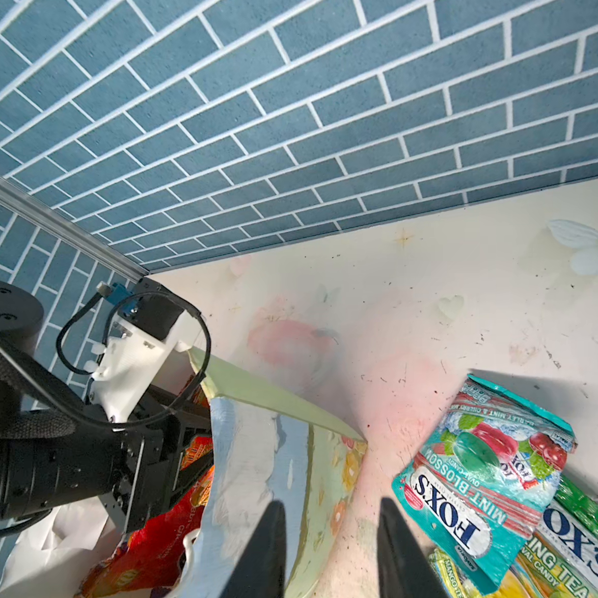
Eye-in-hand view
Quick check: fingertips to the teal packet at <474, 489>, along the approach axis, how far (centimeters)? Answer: 16.7 cm.
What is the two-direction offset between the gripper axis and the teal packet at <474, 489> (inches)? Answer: Right: 5.8 in and down: 7.8 in.
